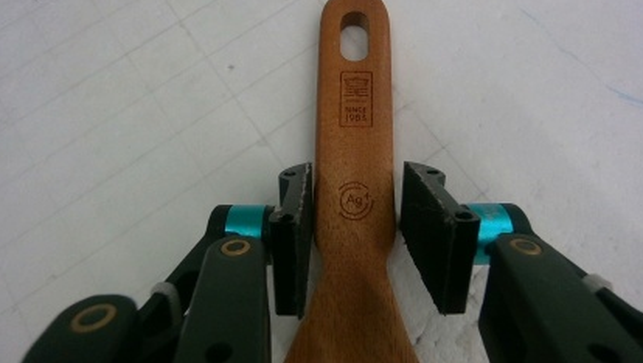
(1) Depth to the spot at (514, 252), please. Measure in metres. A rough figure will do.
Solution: 0.06 m
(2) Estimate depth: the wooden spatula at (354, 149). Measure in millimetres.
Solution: 107 mm
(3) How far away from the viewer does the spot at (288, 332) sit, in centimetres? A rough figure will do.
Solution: 10 cm
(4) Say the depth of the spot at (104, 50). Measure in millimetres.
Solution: 128 mm
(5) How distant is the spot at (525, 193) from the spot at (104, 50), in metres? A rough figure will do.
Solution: 0.16 m
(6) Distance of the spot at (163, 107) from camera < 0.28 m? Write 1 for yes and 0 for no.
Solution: 1
